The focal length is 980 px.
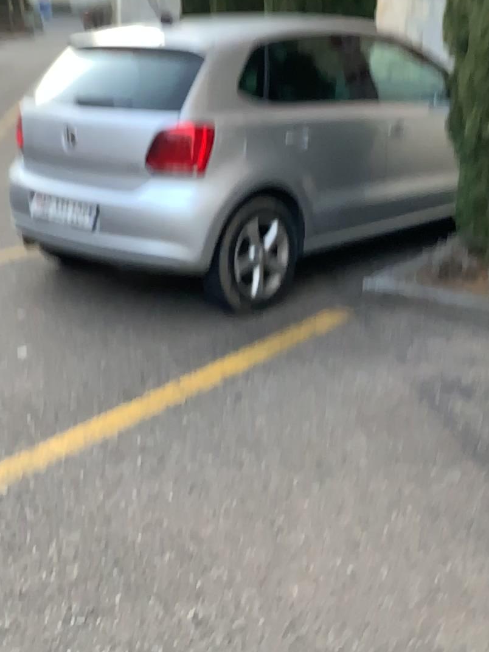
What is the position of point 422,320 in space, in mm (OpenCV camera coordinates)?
(801, -26, 4486)

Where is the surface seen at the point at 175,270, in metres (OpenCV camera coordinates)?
(-0.32, -0.26, 4.59)

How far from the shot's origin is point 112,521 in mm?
2984

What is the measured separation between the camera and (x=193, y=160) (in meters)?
4.58

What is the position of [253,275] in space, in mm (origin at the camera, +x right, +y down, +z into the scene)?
(42, -246, 4719)

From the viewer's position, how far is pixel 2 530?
2936mm

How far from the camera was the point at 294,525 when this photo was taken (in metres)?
2.97

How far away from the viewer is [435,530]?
9.75ft

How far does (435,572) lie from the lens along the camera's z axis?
276 centimetres

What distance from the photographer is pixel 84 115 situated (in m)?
4.74

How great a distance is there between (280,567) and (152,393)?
1.11 metres

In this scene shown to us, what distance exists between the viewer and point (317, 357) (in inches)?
161

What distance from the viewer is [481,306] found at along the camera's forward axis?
4.51m
